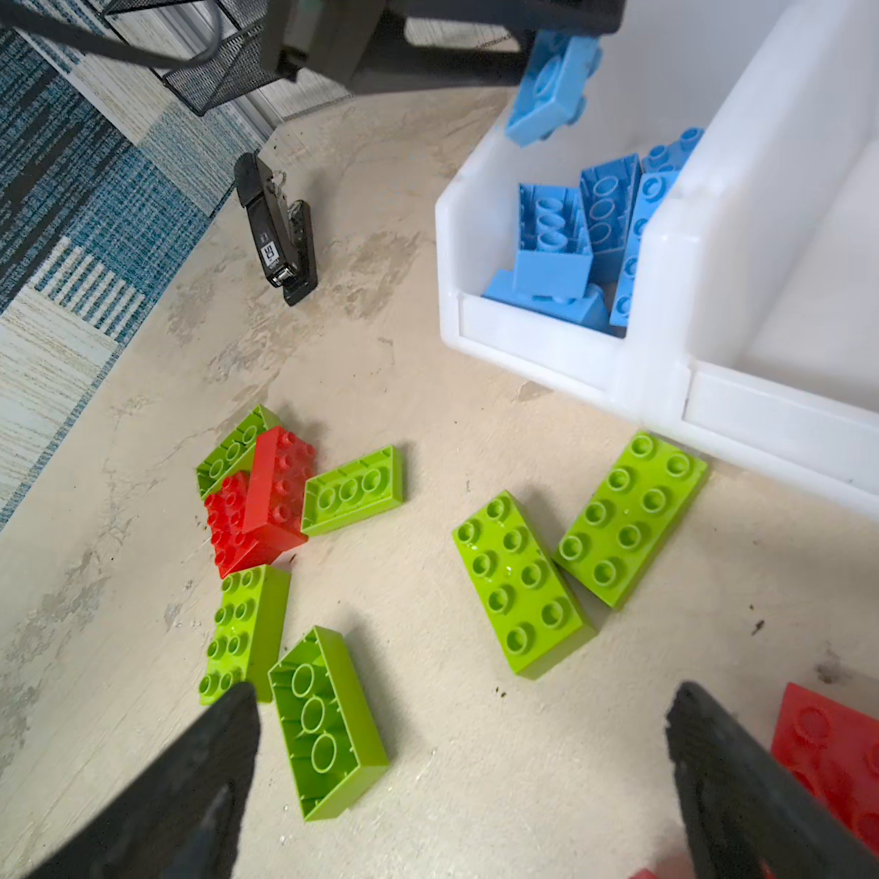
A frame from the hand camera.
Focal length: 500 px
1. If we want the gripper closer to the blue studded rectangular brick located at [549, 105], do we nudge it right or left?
right
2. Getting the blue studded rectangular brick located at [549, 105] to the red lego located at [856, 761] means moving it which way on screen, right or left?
right
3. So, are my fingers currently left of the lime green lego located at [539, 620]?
yes
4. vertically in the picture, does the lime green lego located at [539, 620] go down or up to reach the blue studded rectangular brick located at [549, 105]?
up
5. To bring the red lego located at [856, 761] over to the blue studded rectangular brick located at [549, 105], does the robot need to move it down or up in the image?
up
